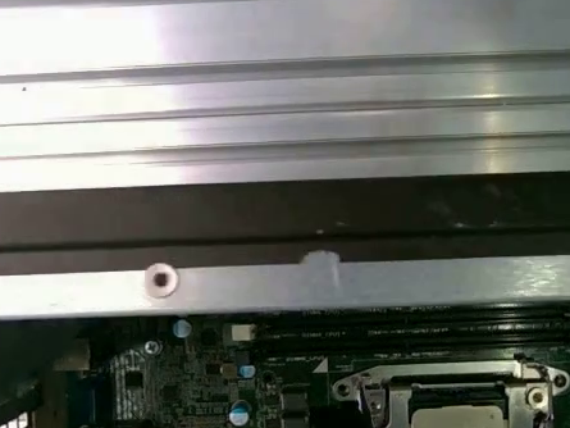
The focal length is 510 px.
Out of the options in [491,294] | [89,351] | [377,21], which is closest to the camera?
[491,294]

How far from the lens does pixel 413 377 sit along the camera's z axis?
0.213m

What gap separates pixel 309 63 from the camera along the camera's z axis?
0.253m

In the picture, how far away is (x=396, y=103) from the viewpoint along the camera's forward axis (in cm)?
25.4

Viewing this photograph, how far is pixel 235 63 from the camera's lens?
254mm

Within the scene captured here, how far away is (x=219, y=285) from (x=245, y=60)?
0.200 m

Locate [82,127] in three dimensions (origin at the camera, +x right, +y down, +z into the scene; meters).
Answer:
(-0.101, -0.043, 0.258)

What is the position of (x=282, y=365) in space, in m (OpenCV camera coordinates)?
(-0.001, 0.066, 0.218)

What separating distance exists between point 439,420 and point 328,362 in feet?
0.171

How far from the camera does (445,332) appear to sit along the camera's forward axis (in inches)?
8.45

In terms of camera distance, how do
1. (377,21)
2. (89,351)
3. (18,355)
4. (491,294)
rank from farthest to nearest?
(377,21)
(89,351)
(18,355)
(491,294)

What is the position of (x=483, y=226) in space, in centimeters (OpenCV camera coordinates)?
(2.8, 0.2, 7.0)

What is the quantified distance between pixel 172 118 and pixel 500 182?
0.690 feet

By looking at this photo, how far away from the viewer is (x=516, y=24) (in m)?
0.248

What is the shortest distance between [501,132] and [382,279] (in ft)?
0.687

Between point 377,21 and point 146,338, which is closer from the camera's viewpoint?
point 146,338

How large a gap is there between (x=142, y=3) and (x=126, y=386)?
0.594ft

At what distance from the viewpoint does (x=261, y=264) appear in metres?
0.073

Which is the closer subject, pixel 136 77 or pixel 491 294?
pixel 491 294

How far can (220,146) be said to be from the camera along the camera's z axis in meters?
0.257

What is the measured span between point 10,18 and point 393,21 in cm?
18.8

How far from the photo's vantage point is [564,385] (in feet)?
0.698
